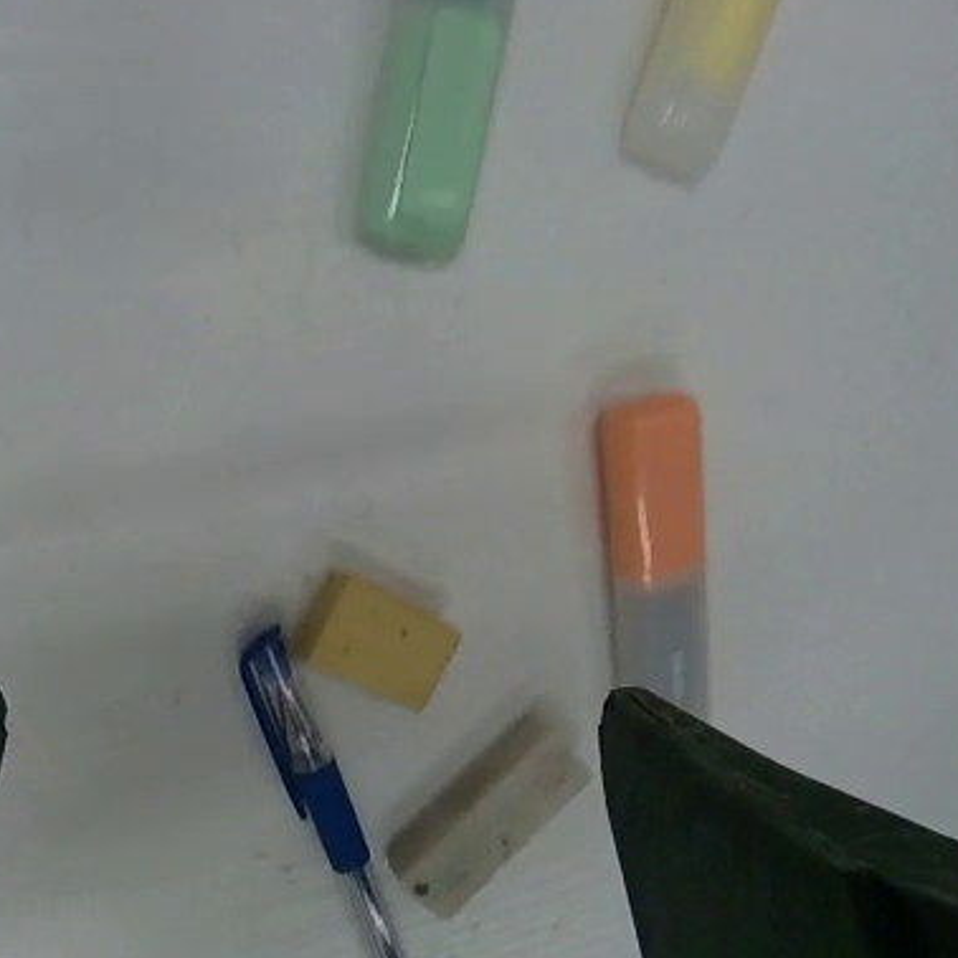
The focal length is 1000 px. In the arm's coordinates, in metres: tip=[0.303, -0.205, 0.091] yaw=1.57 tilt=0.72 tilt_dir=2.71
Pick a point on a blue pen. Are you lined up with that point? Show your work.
Blue pen: at (305, 764)
Where the gripper would land if it went straight down: (190, 587)
Offset right in the image ≈ 0.024 m
Offset up in the image ≈ -0.043 m
Image right, in the arm's axes = (cos(yaw), sin(yaw)) = (cos(1.57), sin(1.57)) = (0.001, 1.000)
Image up, in the arm's axes = (-sin(yaw), cos(yaw)) = (-1.000, 0.001)
Move = offset right × image right + offset up × image up = 0.024 × (0.001, 1.000) + (-0.043) × (-1.000, 0.001) = (0.043, 0.024) m
Target = tip + move = (0.303, -0.205) + (0.043, 0.024) = (0.346, -0.181) m
Distance to move = √(0.043² + 0.024²) = 0.049 m
Lined up (within 0.02 m)? 0.049 ≥ 0.02, so no
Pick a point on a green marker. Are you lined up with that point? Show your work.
Green marker: at (447, 41)
Where the gripper would land if it went straight down: (190, 587)
Offset right in the image ≈ 0.049 m
Offset up in the image ≈ 0.109 m
Image right, in the arm's axes = (cos(yaw), sin(yaw)) = (cos(1.57), sin(1.57)) = (0.001, 1.000)
Image up, in the arm's axes = (-sin(yaw), cos(yaw)) = (-1.000, 0.001)
Move = offset right × image right + offset up × image up = 0.049 × (0.001, 1.000) + 0.109 × (-1.000, 0.001) = (-0.109, 0.049) m
Target = tip + move = (0.303, -0.205) + (-0.109, 0.049) = (0.194, -0.156) m
Distance to move = √((-0.109)² + 0.049²) = 0.120 m
Lined up (within 0.02 m)? 0.120 ≥ 0.02, so no
